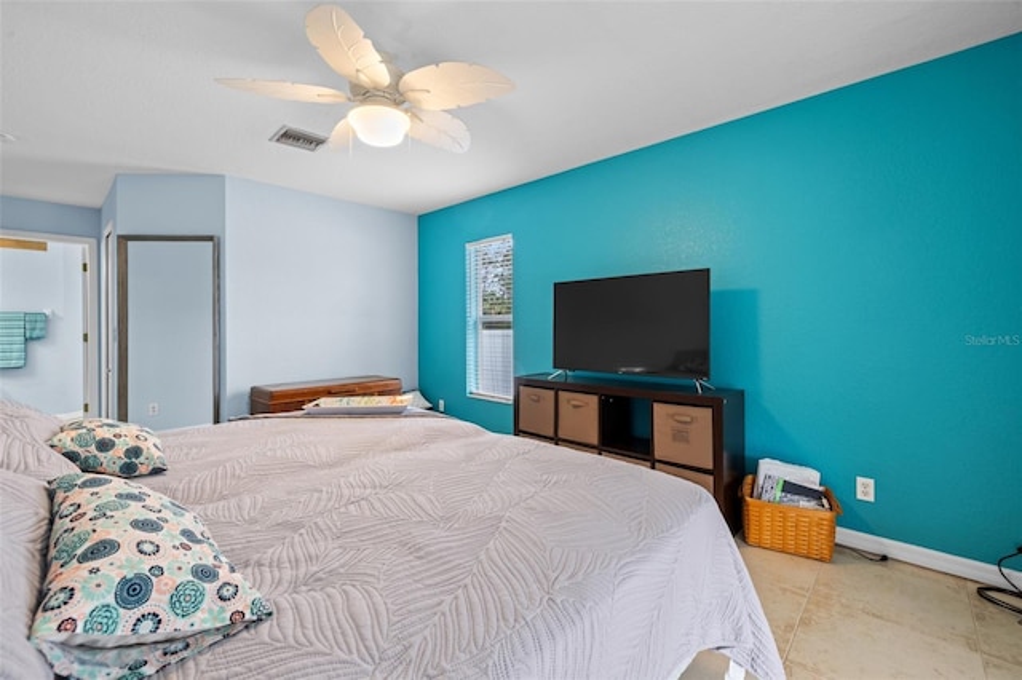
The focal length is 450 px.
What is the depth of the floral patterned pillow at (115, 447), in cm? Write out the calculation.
Endpoints: (49, 439), (165, 458)
True size ≈ 39.0 cm
Size in pixels = sqrt((165 - 49)^2 + (458 - 439)^2) = 118 px
Depth = focal length * true size / size in pixels = 450 * 39.0 / 118 = 148.7 cm
